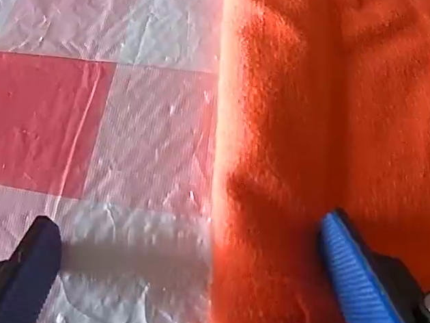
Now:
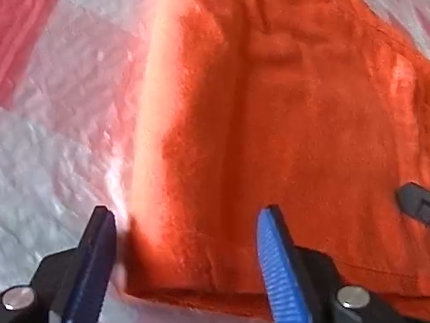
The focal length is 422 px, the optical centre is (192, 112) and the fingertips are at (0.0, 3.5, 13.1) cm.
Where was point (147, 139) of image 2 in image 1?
[218, 183]
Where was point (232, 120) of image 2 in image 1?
[330, 127]
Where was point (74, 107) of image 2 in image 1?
[150, 175]
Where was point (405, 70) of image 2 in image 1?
out of view
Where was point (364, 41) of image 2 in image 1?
out of view
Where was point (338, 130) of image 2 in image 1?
out of view
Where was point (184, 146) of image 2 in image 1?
[258, 181]
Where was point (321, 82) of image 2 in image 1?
out of view
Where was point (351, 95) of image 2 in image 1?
out of view
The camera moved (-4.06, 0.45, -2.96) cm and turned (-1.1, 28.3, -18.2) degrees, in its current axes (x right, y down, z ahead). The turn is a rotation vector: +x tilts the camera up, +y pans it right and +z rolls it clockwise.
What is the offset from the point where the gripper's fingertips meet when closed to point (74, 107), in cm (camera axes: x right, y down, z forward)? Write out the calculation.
Same point in image 1: (150, 175)
Lens distortion: small
Corrected for the turn = (150, 175) rotated by (1.1, -28.3, 18.2) degrees = (-110, 121)
Shift in x = -110 - 74 = -184 px
Pixels from centre = -110 - 192 = -302 px
Depth = (focal length * move right - pixels from centre * move ahead) / shift = (422 * (-4.06) - (-302) * (-2.96)) / (-184) = (-1713.32 - 893.92) / (-184) = -2607.24 / (-184) = 14.2 cm
Right of the camera = (x - centre x) * depth / focal length = (74 - 192) * 14.2 / 422 = -4.0 cm
Down from the camera = (y - centre y) * depth / focal length = (107 - 112) * 14.2 / 422 = -0.2 cm
From the fingertips = (right, down, depth) - fingertips = (-4.0, -0.2, 14.2) - (0.0, 3.5, 13.1) = (-4.0, -3.7, 1.1) cm
Is that point where the fingertips would close? no
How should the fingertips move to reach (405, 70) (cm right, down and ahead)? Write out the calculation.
Same point in image 1: out of view, so can't triangulate
Depth: about 29.6 cm
Right of the camera: about 16.5 cm
Down from the camera: about -3.3 cm
From the fingertips = (right, down, depth) - fingertips = (16.5, -3.3, 29.6) - (0.0, 3.5, 13.1) = (16.5, -6.8, 16.5) cm
Is that point where the fingertips would close? no
